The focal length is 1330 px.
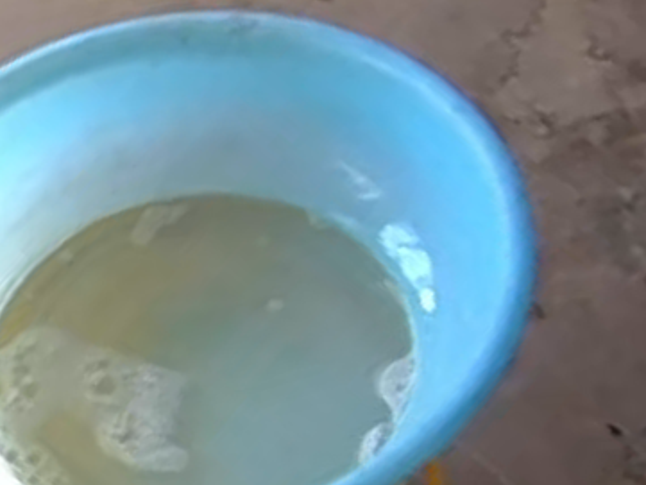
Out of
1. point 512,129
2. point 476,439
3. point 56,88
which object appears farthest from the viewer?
point 512,129

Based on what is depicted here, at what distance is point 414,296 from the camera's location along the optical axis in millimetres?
755

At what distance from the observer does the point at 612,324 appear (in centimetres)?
108.5

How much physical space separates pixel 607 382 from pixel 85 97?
0.491 m

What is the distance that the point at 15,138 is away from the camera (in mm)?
779

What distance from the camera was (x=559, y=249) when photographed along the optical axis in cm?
113.1

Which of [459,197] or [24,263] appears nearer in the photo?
[459,197]

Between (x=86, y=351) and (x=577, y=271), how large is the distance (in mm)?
515

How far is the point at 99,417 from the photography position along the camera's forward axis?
714mm

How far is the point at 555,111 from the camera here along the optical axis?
1250 mm

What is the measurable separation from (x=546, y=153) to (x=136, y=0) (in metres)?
0.477

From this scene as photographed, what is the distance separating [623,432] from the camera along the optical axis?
3.348 ft

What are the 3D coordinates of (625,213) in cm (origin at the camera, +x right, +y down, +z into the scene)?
(26.4, -2.5, 116.6)

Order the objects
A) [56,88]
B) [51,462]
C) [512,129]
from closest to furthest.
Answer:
[51,462] → [56,88] → [512,129]

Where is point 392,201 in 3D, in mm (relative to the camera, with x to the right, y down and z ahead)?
(40, -24, 764)

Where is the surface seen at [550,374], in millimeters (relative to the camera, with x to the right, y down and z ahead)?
(181, 105, 1055)

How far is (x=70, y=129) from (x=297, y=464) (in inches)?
9.81

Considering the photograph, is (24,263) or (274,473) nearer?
(274,473)

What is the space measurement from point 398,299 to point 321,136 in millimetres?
112

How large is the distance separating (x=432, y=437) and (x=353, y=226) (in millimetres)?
222

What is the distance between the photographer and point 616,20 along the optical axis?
1.337m

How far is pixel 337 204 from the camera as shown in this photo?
799 mm
